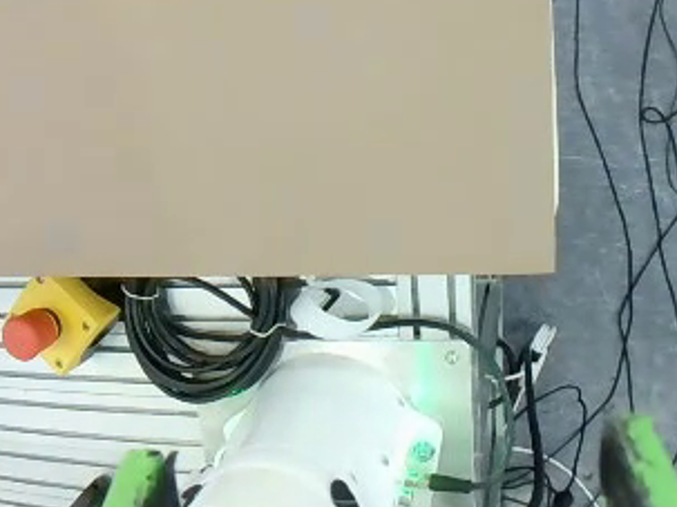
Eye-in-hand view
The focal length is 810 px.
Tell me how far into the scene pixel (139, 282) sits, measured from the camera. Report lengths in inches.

approx. 26.1 inches

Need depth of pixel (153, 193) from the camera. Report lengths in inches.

approx. 20.5 inches

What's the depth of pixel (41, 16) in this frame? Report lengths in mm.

approx. 510 millimetres

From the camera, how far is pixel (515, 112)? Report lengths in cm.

approx. 45.7 centimetres

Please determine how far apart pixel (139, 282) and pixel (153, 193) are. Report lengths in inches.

approx. 6.4 inches

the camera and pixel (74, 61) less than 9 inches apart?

no

